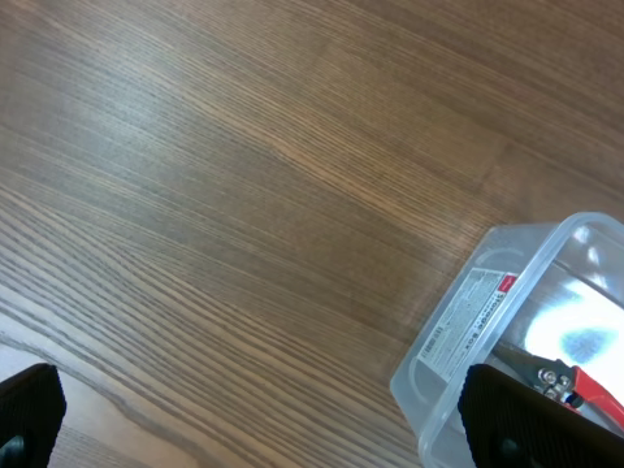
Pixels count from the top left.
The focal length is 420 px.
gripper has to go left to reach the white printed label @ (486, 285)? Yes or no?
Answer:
No
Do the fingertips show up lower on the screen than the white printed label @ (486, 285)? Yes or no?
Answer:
Yes
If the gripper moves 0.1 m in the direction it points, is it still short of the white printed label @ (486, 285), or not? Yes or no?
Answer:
Yes
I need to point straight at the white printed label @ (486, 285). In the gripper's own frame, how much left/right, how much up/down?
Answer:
Right 0.150 m / down 0.083 m
